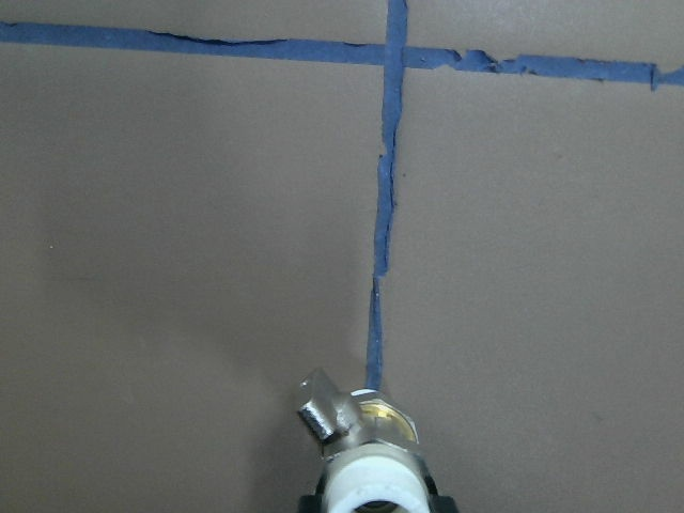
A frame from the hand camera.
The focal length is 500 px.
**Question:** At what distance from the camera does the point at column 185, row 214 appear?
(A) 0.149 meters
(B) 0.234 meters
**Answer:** B

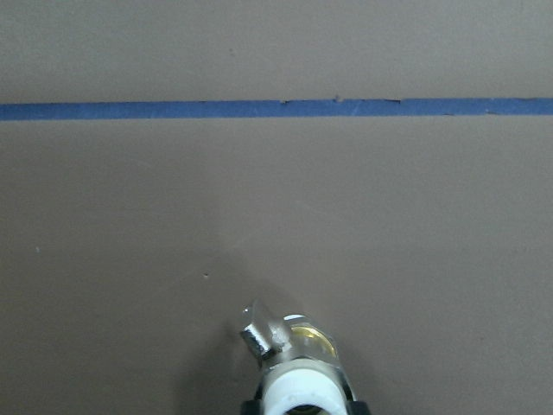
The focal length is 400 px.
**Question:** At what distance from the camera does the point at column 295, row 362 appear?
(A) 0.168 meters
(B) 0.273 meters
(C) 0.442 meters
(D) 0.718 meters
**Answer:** A

